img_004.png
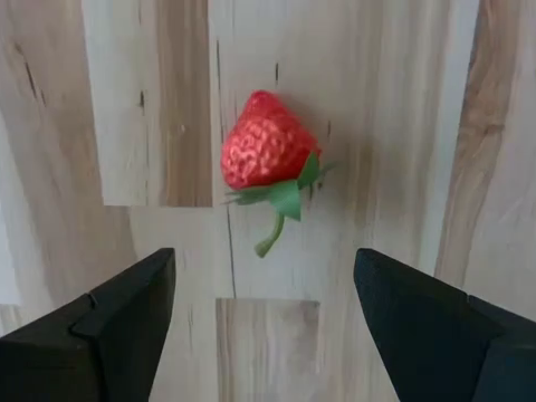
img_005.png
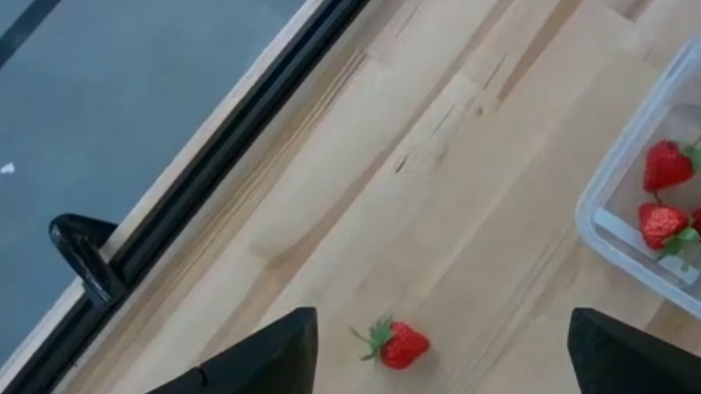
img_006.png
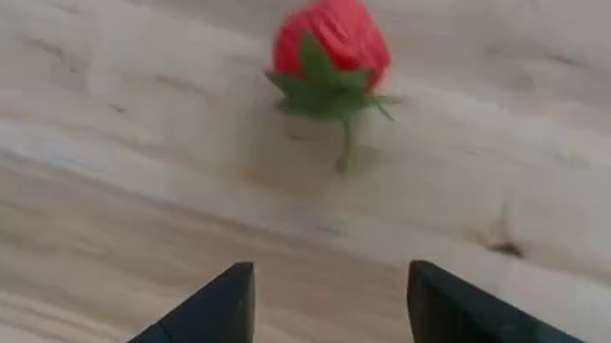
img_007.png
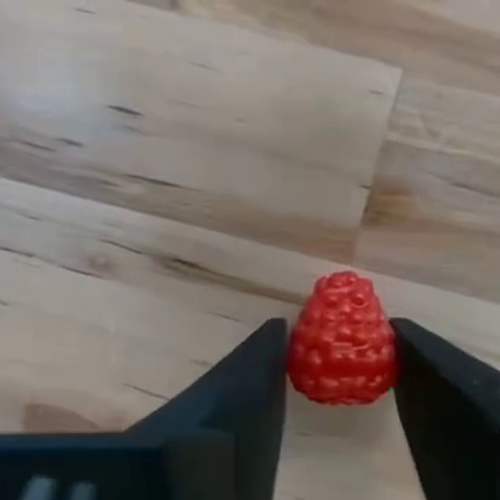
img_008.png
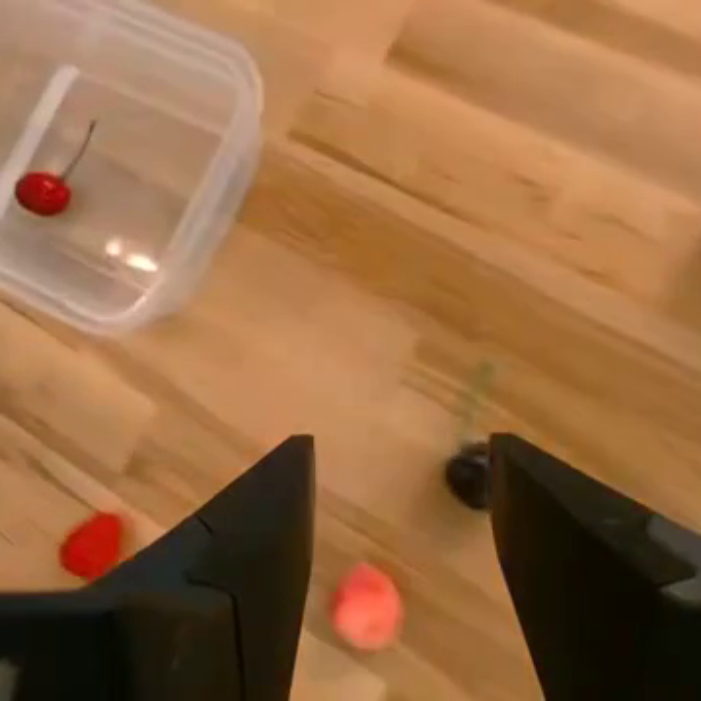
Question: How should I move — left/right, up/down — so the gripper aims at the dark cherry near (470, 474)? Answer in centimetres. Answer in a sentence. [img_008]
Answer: Move 3.6 centimetres to the right and 7.5 centimetres down.

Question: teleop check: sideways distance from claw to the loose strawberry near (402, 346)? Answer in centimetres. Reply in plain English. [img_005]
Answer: 1.7 centimetres to the left to line up with the loose strawberry near (402, 346).

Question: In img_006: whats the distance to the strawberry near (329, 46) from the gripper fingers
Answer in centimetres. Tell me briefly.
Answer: Something like 6.1 centimetres.

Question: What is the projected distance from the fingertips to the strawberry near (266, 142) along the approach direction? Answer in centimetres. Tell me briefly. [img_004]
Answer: About 1.2 centimetres.

